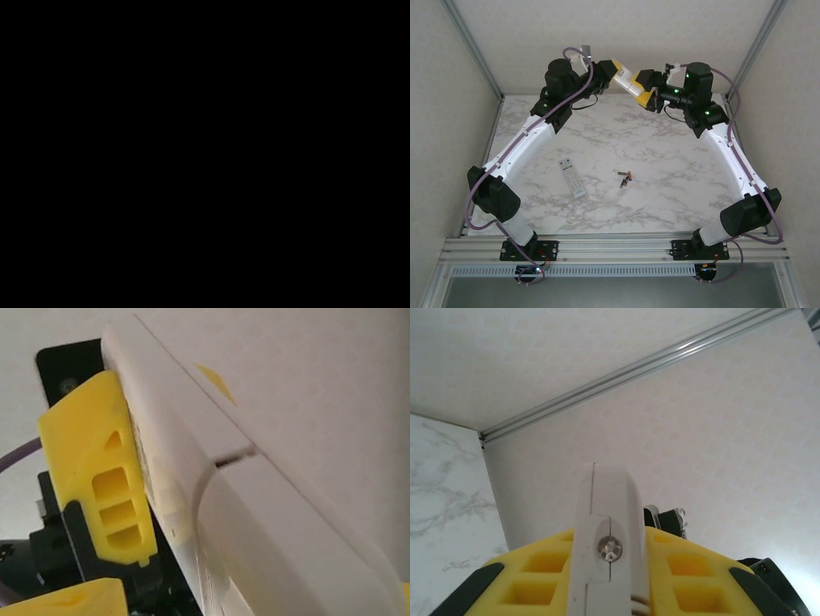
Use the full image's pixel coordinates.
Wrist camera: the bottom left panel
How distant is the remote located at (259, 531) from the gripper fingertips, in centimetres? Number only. 3.9
